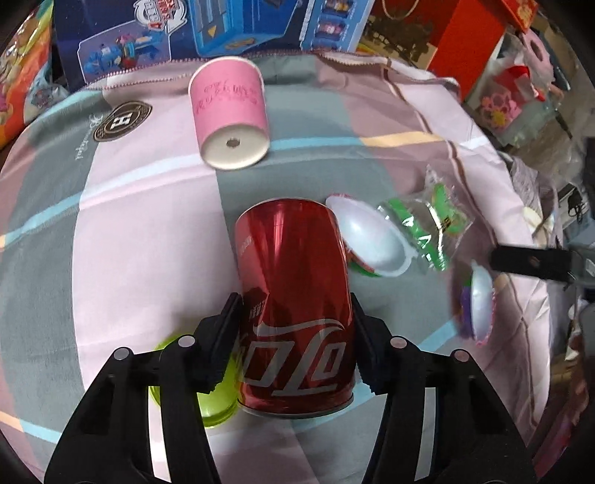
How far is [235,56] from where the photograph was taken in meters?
0.206

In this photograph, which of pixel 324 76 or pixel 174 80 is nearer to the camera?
pixel 174 80

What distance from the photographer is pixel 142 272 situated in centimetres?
12.7

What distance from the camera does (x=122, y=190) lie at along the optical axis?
0.149 m

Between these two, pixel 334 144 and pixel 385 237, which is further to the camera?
pixel 334 144

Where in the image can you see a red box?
(464, 33)

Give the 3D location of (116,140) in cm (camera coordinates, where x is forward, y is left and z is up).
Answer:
(17.3, 18.6, 10.8)

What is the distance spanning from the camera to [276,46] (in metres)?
0.214

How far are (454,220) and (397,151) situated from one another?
0.363ft

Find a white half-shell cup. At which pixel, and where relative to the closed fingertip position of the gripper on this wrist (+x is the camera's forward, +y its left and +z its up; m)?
(372, 245), offset (0.013, -0.054, 0.032)

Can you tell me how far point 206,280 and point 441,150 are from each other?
0.302 metres

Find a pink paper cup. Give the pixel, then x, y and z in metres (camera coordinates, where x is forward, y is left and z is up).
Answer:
(231,111), at (0.133, 0.040, 0.088)

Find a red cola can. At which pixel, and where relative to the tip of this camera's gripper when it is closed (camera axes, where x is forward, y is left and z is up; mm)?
[293,309], offset (-52, -1, 11)

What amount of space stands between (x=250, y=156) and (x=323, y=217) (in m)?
0.099

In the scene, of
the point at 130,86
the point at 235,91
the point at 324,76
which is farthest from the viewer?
the point at 324,76

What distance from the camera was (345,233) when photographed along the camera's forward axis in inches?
5.63

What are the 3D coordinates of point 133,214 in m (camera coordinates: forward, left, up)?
(0.142, 0.119, 0.020)

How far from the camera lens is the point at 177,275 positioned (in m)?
0.131

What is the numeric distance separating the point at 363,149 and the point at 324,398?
0.734ft

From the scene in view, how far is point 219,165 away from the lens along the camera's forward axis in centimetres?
16.7

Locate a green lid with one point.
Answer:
(210, 398)

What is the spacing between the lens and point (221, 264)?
0.459 feet
